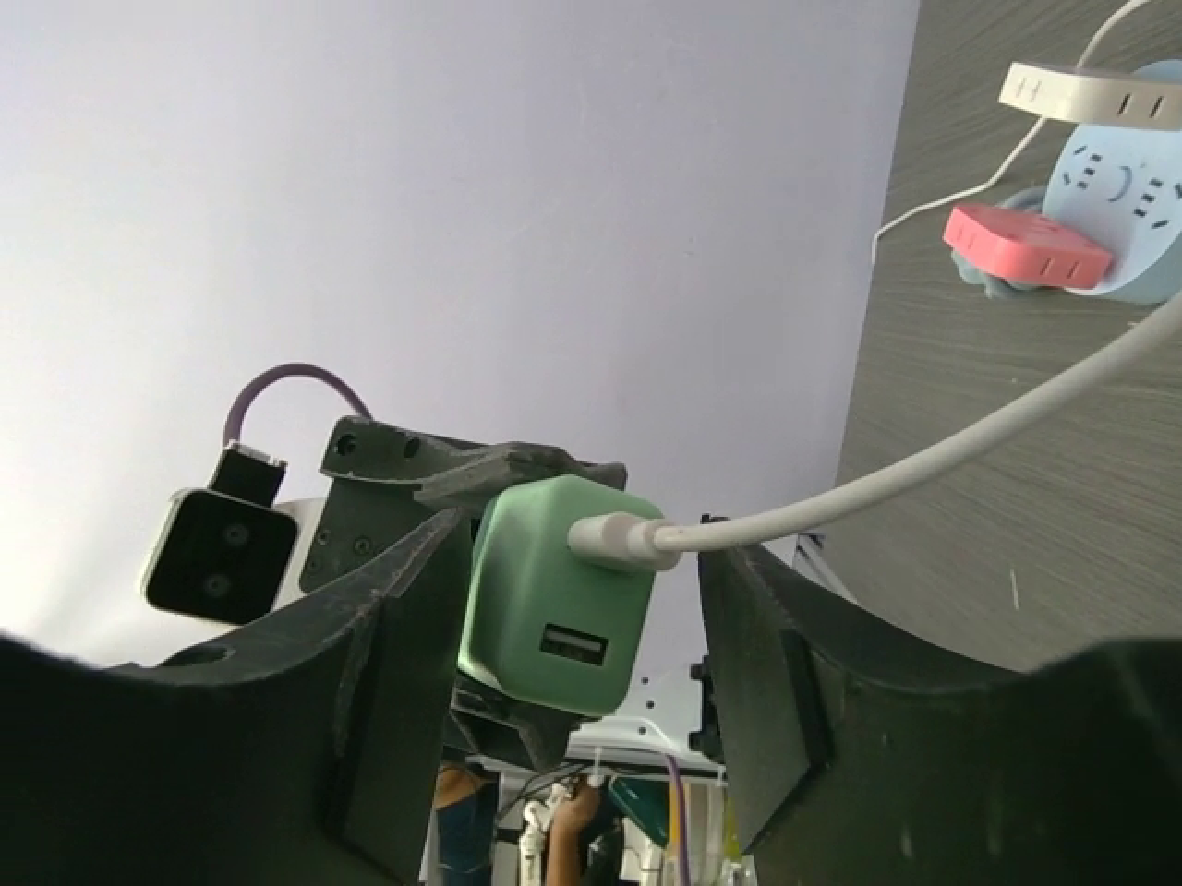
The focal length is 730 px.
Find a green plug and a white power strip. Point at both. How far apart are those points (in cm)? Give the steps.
Green plug: pixel (556, 619), depth ≈ 12.7 cm
White power strip: pixel (1044, 91), depth ≈ 29.3 cm
Gap across the image ≈ 25.9 cm
Depth gap = 29.3 − 12.7 = 16.6 cm
Total distance = √(gap across the image² + depth gap²) = √(25.9² + 16.6²) = 30.8 cm
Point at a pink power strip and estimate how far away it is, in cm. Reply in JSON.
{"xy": [1011, 244], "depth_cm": 31.0}
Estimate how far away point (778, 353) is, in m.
0.774
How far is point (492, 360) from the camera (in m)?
0.778
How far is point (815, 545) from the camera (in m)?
0.779
